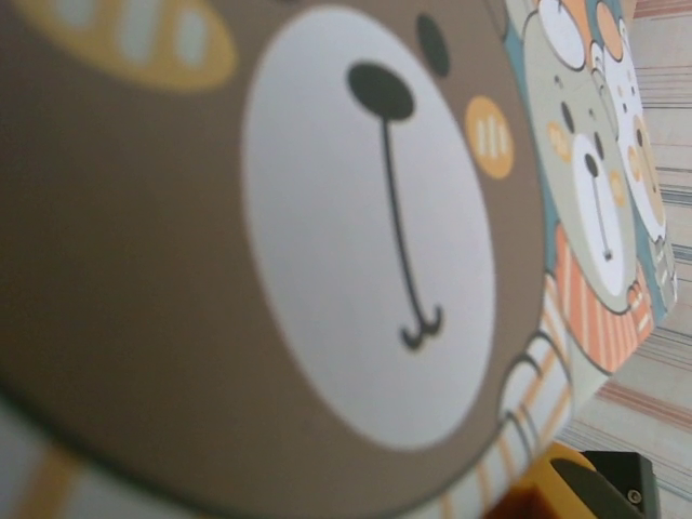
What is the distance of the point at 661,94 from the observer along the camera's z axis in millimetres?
524

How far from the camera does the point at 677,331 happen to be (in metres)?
0.564

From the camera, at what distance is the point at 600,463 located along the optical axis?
0.182 metres

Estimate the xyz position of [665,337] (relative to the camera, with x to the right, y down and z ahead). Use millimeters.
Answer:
(447, 112, 575)

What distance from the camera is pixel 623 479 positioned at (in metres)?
0.175

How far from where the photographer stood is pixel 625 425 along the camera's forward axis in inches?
24.88

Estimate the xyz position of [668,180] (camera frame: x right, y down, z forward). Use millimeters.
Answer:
(421, -99, 536)

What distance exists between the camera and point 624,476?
0.176 metres

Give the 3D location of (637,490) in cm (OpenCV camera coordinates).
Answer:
(12.2, 9.6, 17.2)

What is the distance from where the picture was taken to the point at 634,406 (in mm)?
619

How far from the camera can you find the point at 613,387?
0.633 metres

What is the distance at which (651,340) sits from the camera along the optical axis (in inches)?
23.17
